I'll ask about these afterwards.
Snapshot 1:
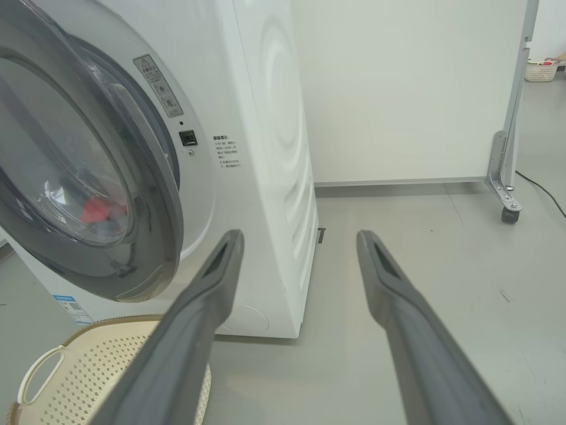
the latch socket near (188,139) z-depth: 41.6 cm
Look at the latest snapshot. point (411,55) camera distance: 80.5 cm
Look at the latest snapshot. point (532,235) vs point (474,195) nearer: Point (532,235)
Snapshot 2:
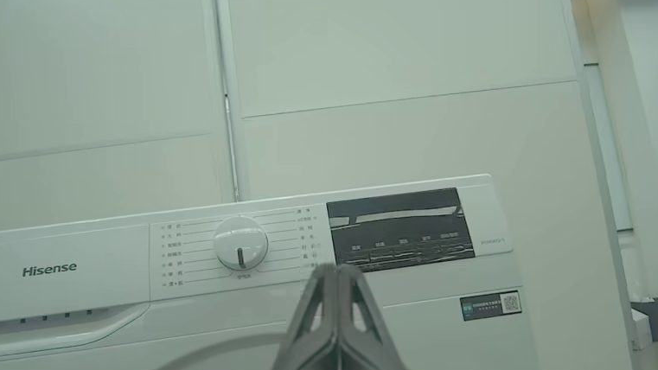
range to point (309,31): 108.6 cm
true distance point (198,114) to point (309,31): 34.2 cm
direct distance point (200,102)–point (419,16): 59.0 cm
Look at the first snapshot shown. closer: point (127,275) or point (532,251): Point (127,275)
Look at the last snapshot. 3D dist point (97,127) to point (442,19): 88.6 cm
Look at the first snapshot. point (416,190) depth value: 107.5 cm
